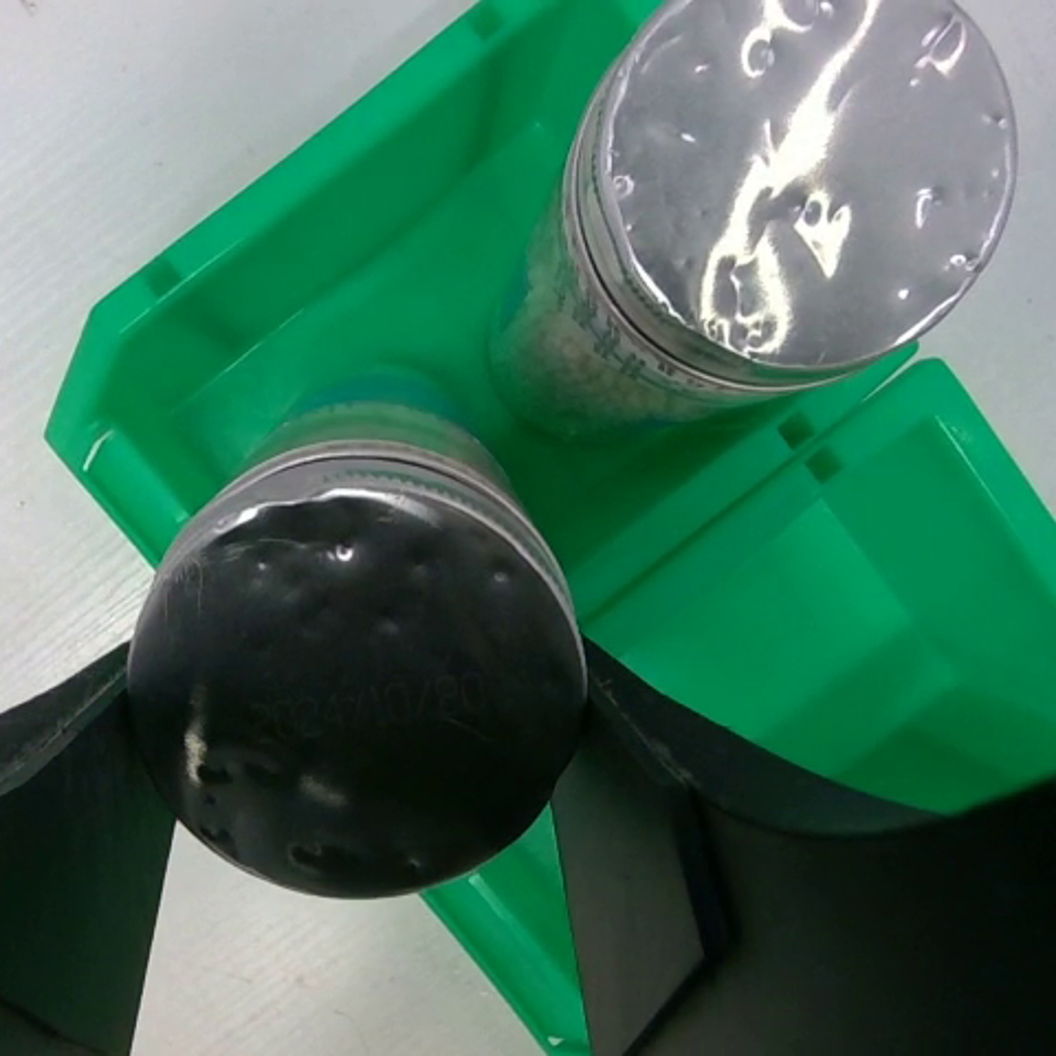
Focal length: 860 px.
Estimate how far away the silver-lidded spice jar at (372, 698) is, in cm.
10.8
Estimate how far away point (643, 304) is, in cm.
11.6
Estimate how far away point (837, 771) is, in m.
0.270
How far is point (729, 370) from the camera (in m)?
0.121
